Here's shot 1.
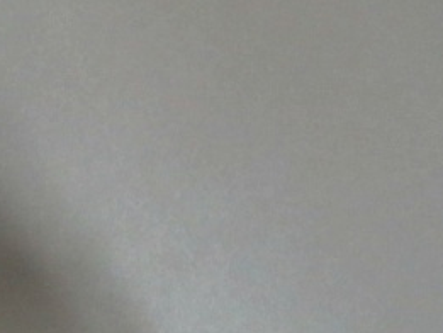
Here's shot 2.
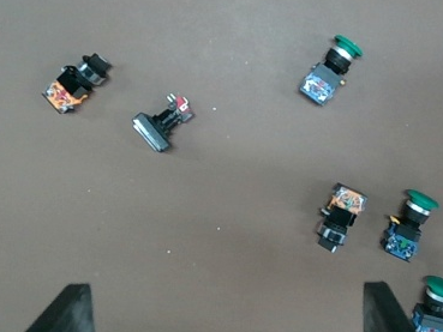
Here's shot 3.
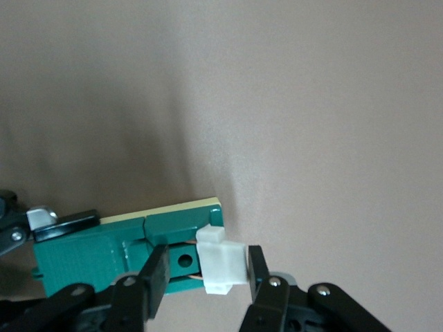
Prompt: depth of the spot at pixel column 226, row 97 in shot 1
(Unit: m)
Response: 0.306

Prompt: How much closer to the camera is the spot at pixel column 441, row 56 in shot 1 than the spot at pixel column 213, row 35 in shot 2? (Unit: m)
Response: 0.206

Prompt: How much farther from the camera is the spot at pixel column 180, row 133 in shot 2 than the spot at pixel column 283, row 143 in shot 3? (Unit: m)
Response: 0.347

